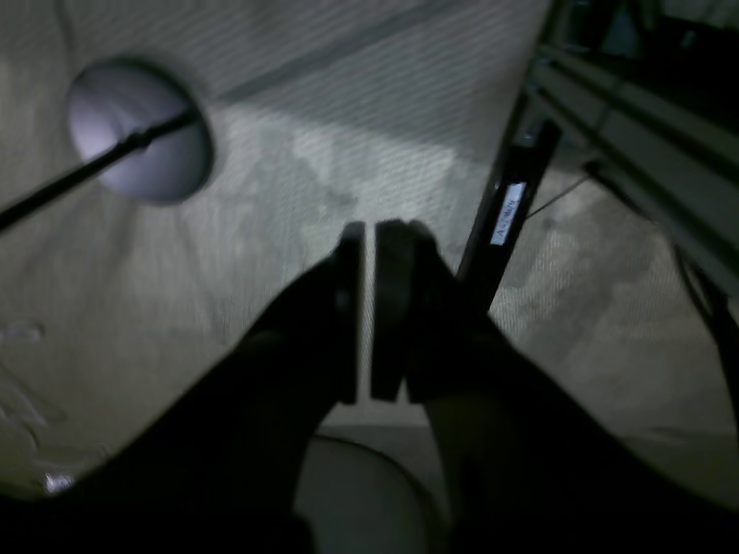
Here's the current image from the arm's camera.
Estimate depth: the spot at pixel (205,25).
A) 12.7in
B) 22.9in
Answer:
B)
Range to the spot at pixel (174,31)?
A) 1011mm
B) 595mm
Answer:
B)
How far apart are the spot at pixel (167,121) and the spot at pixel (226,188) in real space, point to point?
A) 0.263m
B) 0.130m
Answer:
B)
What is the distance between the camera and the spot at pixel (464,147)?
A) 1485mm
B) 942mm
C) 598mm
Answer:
C)
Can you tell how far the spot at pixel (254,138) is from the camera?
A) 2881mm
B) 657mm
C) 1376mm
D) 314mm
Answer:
B)
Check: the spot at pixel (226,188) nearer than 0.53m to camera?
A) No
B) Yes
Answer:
A)
